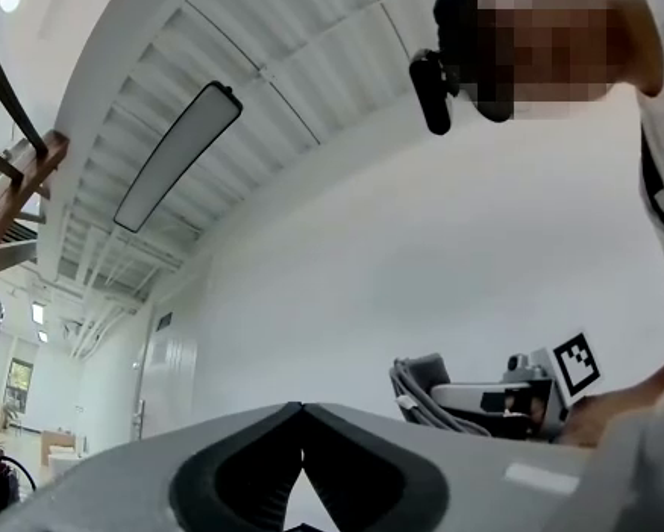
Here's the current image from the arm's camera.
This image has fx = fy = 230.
- camera-nearest of the spot at pixel x=141, y=299 and the spot at pixel x=410, y=340: The spot at pixel x=410, y=340.
- depth at the spot at pixel x=314, y=156: 146.7 cm.
- the spot at pixel x=284, y=367 camera range: 80.0 cm.
